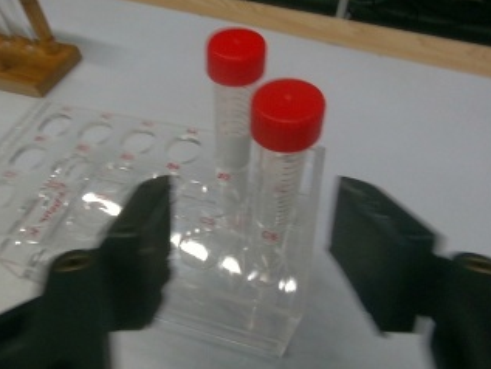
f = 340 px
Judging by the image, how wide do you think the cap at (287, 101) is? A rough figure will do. 2 centimetres, roughly.
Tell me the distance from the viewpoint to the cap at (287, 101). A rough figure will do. I'd estimate 9 centimetres.
